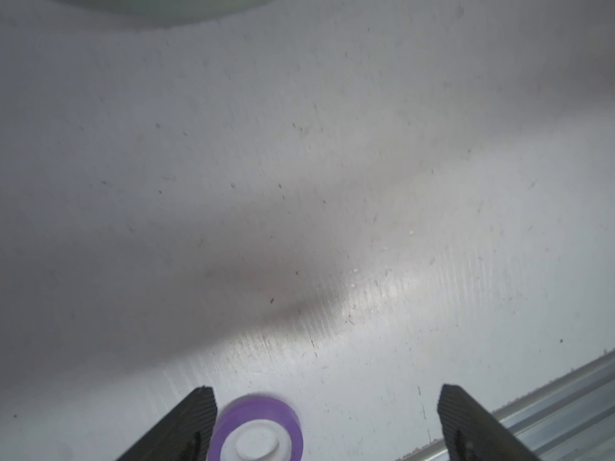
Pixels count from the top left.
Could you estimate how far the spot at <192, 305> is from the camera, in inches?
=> about 5.5 inches
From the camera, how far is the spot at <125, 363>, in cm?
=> about 13.4 centimetres
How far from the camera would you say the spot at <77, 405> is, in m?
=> about 0.131 metres
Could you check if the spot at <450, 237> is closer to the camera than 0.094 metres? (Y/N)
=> N
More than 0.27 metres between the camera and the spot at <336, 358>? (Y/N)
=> N
